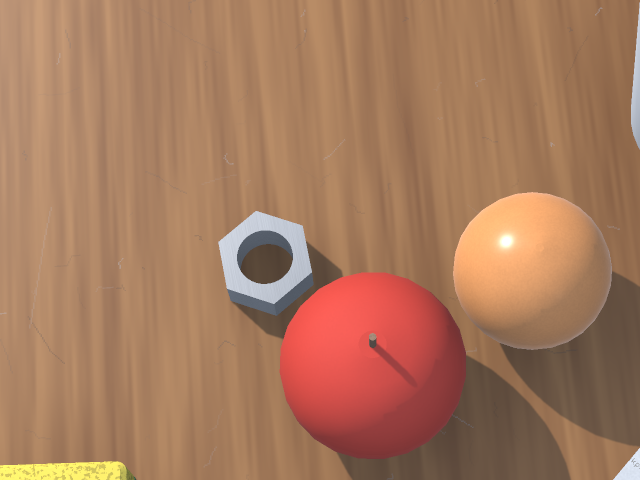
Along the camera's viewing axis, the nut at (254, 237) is 0.605 m out.
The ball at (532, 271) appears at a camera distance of 0.552 m.
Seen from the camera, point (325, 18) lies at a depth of 0.644 m.
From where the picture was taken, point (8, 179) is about 0.628 m away.
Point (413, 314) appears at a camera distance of 0.547 m.
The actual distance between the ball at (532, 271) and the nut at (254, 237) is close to 0.112 m.
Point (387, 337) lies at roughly 0.541 m from the camera.
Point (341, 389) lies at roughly 0.540 m from the camera.
